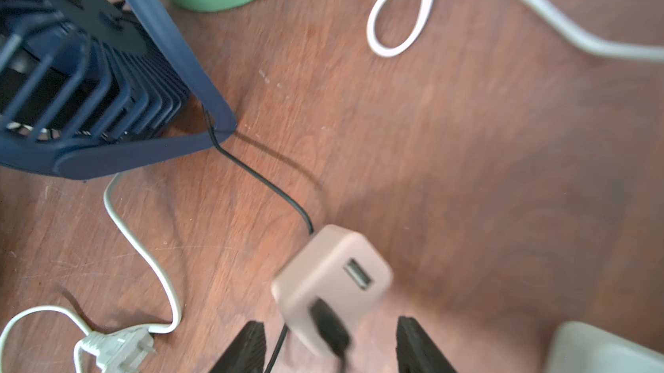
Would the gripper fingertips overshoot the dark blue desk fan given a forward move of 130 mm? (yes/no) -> Yes
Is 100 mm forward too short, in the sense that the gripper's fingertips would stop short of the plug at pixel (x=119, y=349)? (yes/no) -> No
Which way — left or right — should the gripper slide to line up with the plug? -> Left
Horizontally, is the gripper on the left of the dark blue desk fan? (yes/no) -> No
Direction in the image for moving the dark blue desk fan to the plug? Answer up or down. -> Down
